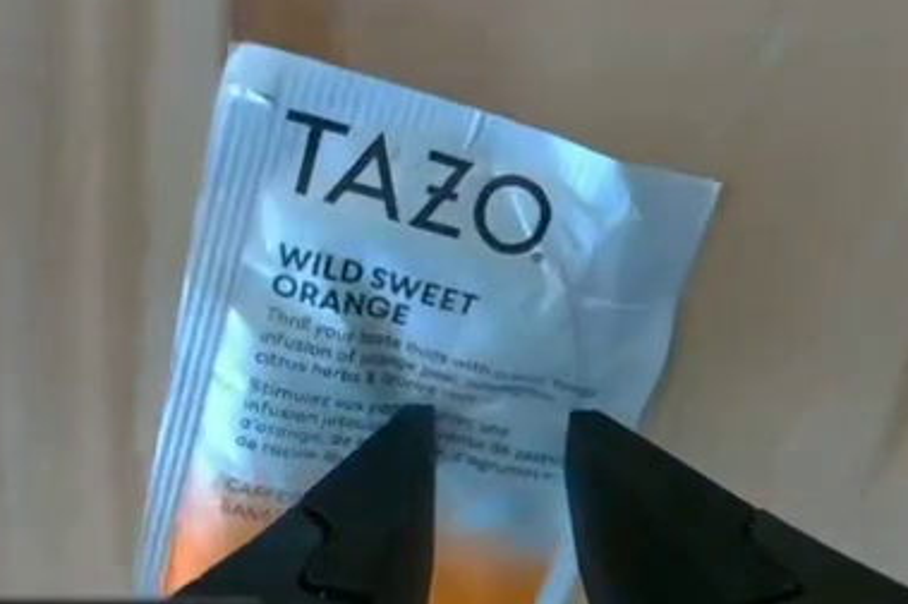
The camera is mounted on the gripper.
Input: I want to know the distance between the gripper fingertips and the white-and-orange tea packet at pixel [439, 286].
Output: 26 mm, roughly.
